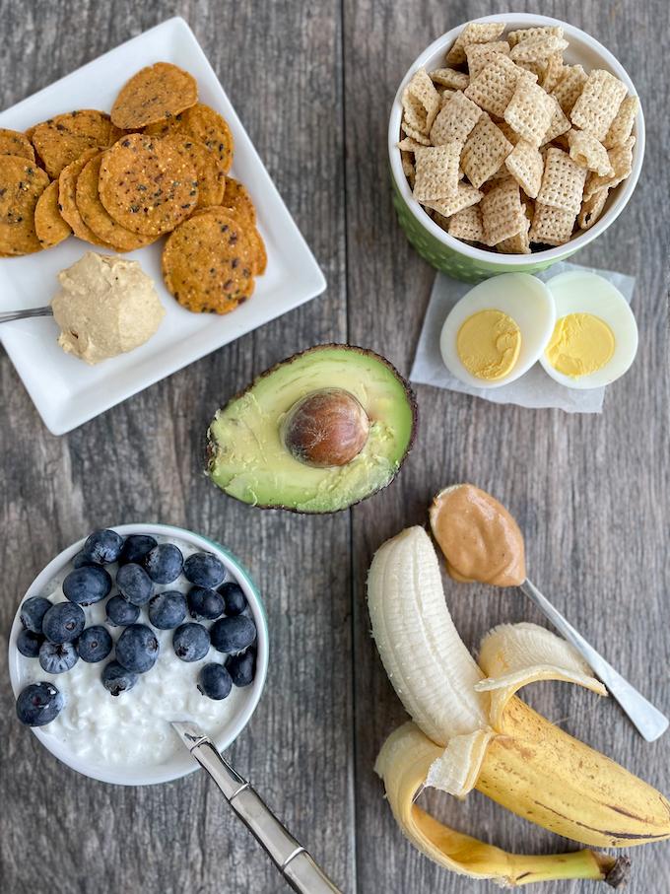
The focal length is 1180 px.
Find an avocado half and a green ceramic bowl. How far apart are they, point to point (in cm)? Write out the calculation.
Avocado half: at (266, 419), depth ≈ 52.7 cm
Green ceramic bowl: at (483, 257), depth ≈ 51.6 cm
Offset in the image plane ≈ 11.9 cm
Depth offset = 52.7 − 51.6 = 1.1 cm
Distance = √(offset in the image plane² + depth offset²) = √(11.9² + 1.1²) = 12.0 cm
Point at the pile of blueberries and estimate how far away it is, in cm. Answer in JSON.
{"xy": [123, 610], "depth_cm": 49.4}
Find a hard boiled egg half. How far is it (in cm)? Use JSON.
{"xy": [588, 331], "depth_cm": 55.4}
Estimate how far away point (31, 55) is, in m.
0.57
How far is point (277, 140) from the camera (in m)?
0.57
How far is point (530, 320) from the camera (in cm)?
53.6
